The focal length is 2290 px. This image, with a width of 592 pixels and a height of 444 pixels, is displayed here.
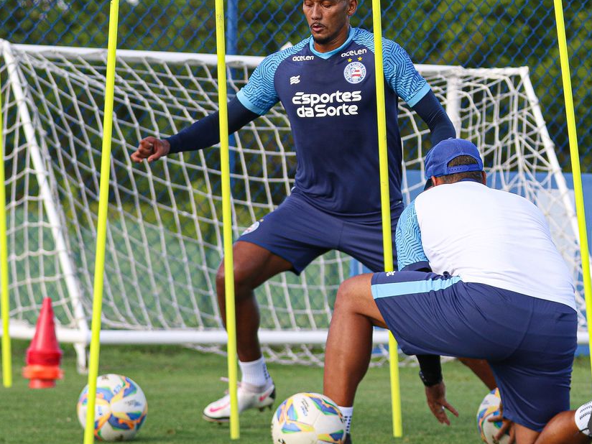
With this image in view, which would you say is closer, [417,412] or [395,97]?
[395,97]

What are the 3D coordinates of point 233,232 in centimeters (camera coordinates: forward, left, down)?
(1750, 48, 8)

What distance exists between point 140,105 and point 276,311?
2.04 metres

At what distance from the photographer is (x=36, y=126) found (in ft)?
53.0

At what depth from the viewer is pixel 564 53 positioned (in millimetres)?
9501

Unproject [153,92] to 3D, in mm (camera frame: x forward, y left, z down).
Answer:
(17330, 1078, -980)

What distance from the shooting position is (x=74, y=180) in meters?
17.2

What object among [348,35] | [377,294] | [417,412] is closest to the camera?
[377,294]

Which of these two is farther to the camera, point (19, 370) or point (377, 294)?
point (19, 370)

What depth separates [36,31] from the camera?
1884cm

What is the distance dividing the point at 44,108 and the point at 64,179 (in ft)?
1.77

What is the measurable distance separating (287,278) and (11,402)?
6.26 m

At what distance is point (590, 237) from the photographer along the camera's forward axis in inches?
677

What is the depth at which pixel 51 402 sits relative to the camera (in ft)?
40.9

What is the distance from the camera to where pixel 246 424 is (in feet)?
35.9

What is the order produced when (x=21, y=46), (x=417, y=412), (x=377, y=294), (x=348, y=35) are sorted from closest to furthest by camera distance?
1. (x=377, y=294)
2. (x=348, y=35)
3. (x=417, y=412)
4. (x=21, y=46)

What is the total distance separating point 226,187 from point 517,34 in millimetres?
8650

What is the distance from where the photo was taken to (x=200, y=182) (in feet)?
57.7

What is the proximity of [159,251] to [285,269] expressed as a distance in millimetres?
7347

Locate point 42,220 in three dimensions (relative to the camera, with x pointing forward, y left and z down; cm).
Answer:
(1839, 203, -1)

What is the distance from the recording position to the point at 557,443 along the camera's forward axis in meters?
8.26

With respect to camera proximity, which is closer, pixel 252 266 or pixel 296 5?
pixel 252 266

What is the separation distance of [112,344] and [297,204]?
7203 mm
